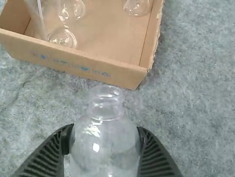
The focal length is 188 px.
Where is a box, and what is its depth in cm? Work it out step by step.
Pixel: (72, 69)
Edges: (1, 44), (157, 44)
Size in the image = 157 - 1 = 156 px
Real size ~ 16.3 cm
Distance = focal length * real size / size in the image = 188 * 16.3 / 156 = 19.6 cm
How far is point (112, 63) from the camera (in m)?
0.172
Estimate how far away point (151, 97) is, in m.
0.220
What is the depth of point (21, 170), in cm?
8.6
